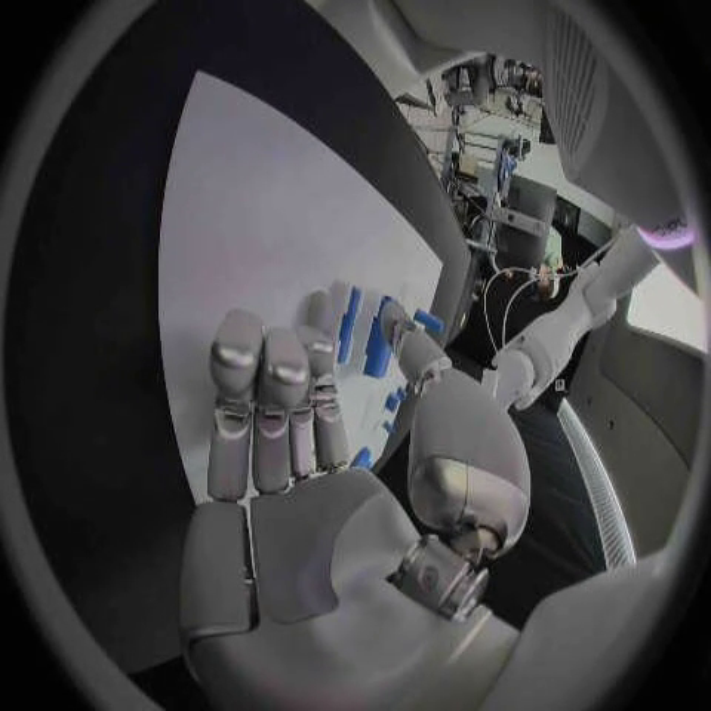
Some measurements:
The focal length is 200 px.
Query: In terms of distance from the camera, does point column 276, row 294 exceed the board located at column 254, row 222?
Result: yes
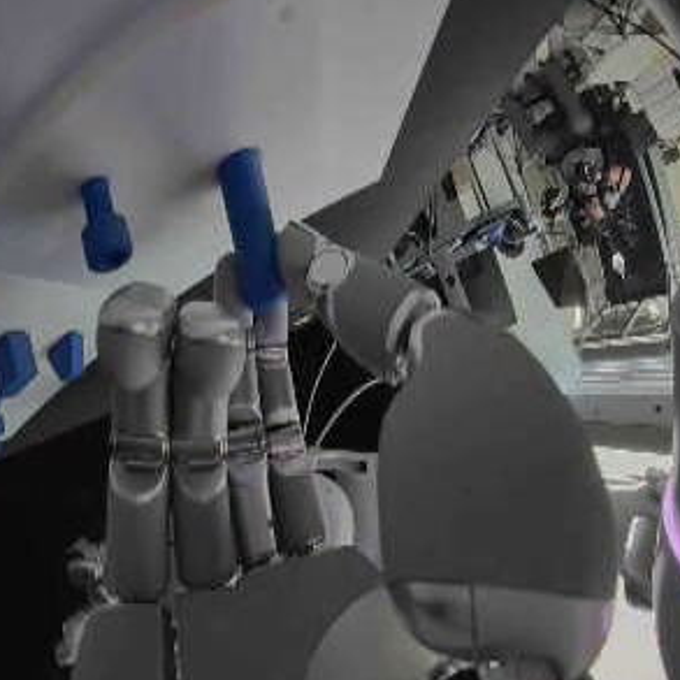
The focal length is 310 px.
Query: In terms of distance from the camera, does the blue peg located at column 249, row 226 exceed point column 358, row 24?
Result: yes
